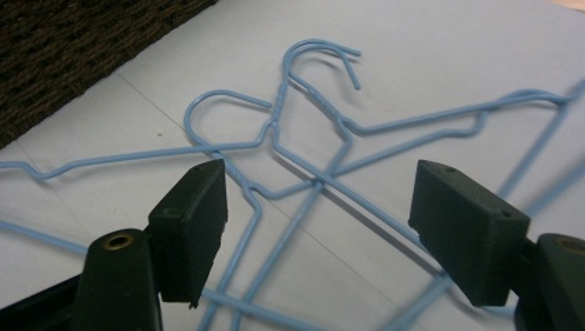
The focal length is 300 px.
what's the real distance the surface at (427, 117) to the surface at (28, 37)
Tell me briefly.
It comes to 28.3 centimeters.
Depth to the surface at (282, 18), please. Tell me briefly.
28.0 centimeters from the camera.
Need to know if the surface at (427, 117) is further from the camera than the surface at (197, 47). Write 1 for yes and 0 for no.
0
What depth does the camera see the surface at (28, 37) at? Tell me briefly.
Close to 20.6 centimeters.
